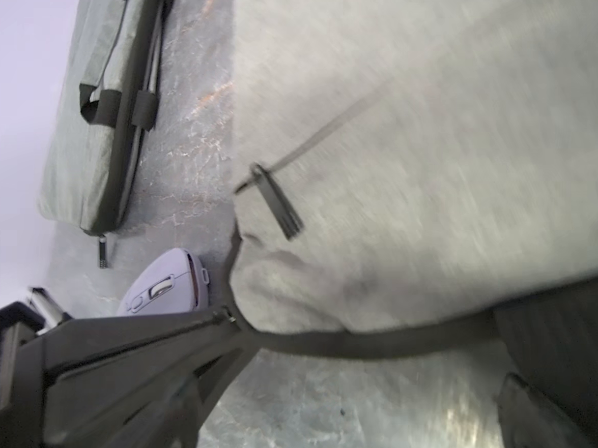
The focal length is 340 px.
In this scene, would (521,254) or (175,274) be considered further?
(175,274)

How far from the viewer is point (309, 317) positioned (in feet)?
0.44

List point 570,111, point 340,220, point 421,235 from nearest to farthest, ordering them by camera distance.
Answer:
point 570,111 < point 421,235 < point 340,220

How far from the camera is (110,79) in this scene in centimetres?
38.8

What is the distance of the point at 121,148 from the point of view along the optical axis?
1.255 ft

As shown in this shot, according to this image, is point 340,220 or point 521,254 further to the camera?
point 340,220

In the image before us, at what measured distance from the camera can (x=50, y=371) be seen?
0.467 feet

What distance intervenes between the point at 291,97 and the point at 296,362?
129 mm

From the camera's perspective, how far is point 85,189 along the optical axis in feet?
1.33

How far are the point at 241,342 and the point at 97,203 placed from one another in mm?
309

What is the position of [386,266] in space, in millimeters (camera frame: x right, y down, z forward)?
(30, 13, 112)

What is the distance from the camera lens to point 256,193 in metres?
0.15

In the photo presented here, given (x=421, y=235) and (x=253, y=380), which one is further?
(x=253, y=380)

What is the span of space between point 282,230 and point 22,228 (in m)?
0.70

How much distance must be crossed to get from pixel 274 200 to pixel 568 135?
0.10 m

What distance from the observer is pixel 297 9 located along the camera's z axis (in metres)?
0.16

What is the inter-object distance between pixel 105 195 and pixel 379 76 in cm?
35.3

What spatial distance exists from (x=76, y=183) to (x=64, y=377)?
14.21 inches

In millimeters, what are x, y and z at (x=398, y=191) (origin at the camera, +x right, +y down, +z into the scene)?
(33, -10, 108)

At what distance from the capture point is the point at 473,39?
93mm

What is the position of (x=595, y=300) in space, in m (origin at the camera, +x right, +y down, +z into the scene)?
(0.069, 0.017, 0.072)

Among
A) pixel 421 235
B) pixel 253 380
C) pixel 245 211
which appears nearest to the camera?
pixel 421 235

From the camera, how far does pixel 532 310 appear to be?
8.0 centimetres
